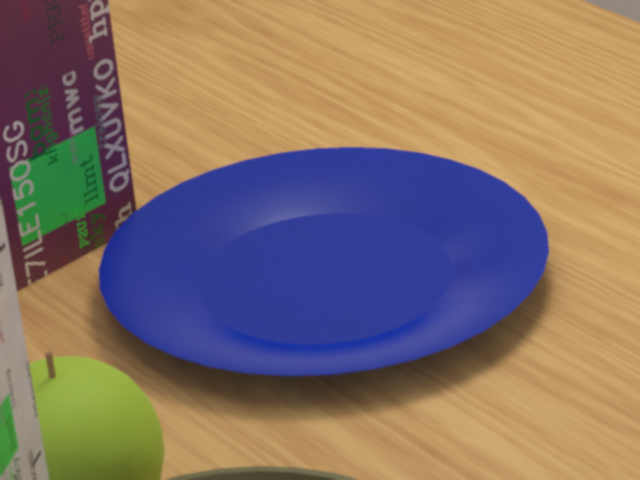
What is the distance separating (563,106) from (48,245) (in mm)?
276

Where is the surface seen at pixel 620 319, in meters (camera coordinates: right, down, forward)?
(0.125, 0.033, 0.873)

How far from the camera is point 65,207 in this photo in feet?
3.067

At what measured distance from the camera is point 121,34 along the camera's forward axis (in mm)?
1166

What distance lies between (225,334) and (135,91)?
0.263 m

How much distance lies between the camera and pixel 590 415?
32.06 inches

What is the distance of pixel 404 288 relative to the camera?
35.41 inches

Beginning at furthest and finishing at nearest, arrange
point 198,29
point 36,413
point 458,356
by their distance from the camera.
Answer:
1. point 198,29
2. point 458,356
3. point 36,413

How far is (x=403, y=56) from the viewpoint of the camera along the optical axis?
1113 millimetres

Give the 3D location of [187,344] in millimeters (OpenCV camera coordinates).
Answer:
(-54, 42, 854)

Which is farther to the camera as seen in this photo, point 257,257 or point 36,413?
point 257,257

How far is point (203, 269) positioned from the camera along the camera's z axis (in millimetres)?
926

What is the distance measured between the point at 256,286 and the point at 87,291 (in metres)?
0.076

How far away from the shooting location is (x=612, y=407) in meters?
0.818

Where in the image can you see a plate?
[323, 261]

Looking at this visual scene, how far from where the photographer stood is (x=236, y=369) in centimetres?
83.1

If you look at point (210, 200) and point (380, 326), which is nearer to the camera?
point (380, 326)

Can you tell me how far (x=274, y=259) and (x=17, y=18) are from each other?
0.507 ft
